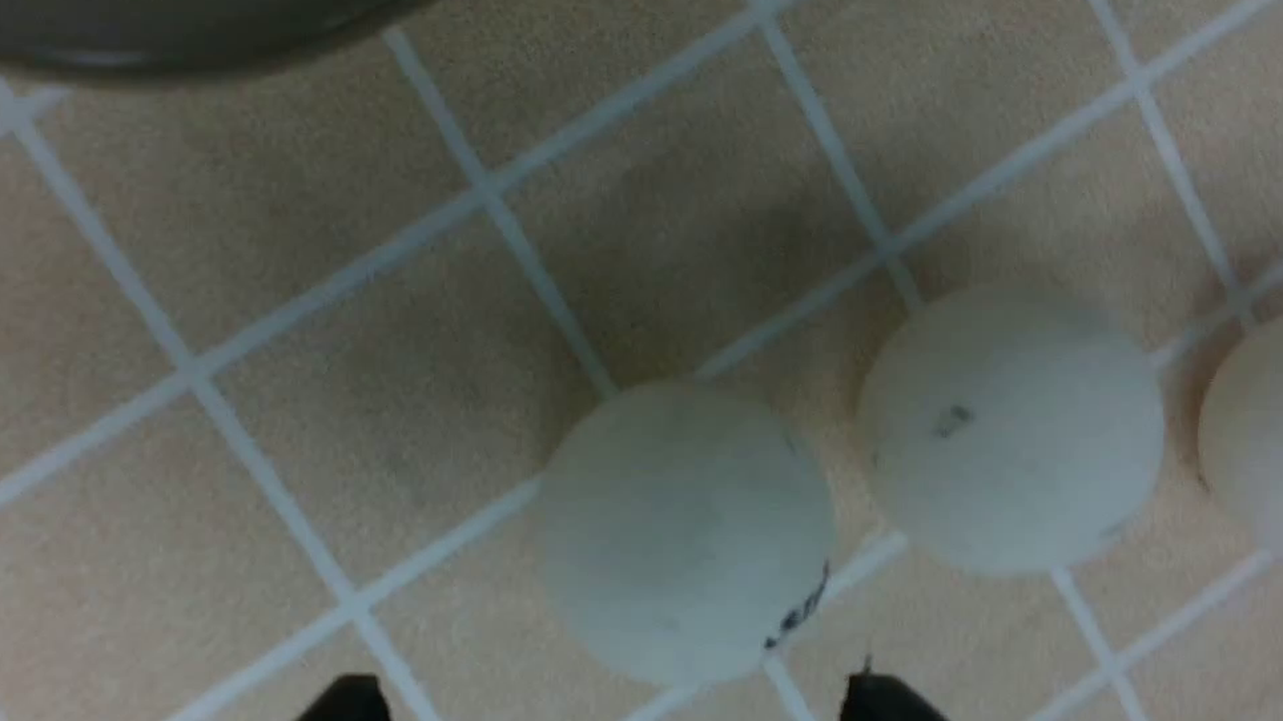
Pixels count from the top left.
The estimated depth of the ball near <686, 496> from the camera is 14.2 cm.
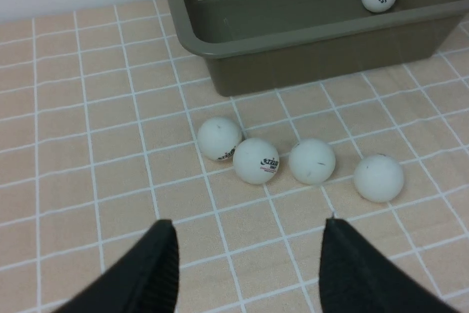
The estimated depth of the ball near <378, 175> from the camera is 36.1 cm.
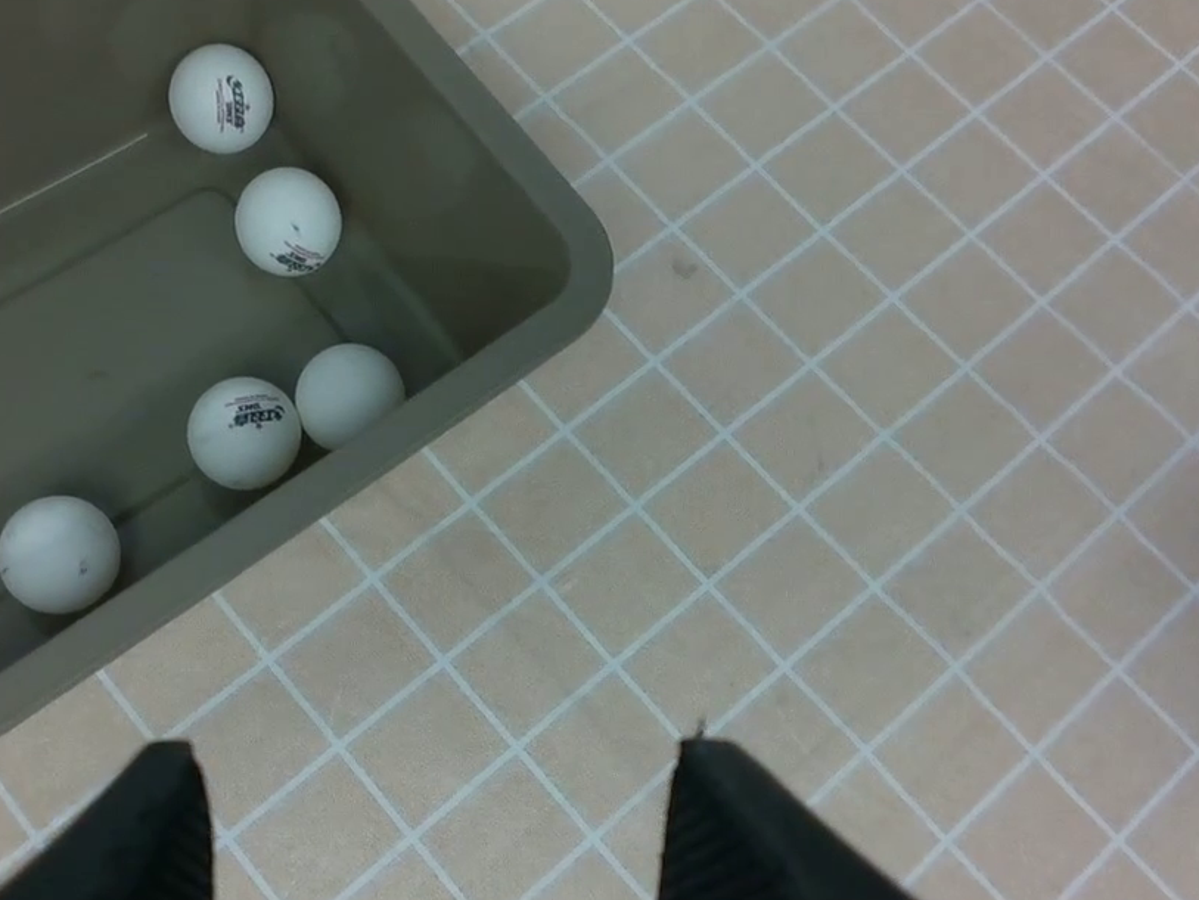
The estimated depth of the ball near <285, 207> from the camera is 48.6 cm.
